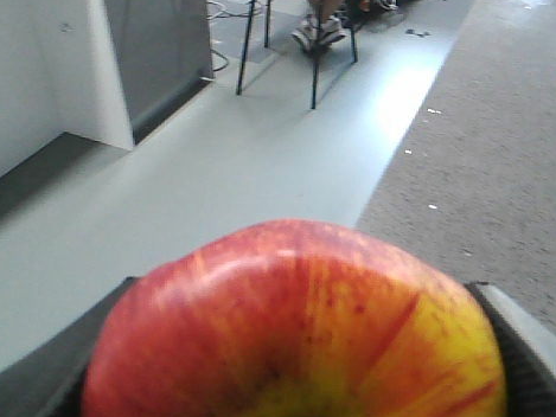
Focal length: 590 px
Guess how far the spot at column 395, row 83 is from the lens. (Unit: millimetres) 2672 mm
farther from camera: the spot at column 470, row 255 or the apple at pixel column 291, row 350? the spot at column 470, row 255
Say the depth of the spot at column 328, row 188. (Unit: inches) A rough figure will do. 82 in
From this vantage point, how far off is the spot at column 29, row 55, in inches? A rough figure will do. 83 in
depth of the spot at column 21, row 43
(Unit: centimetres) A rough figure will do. 207 cm
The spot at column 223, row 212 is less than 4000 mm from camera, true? yes
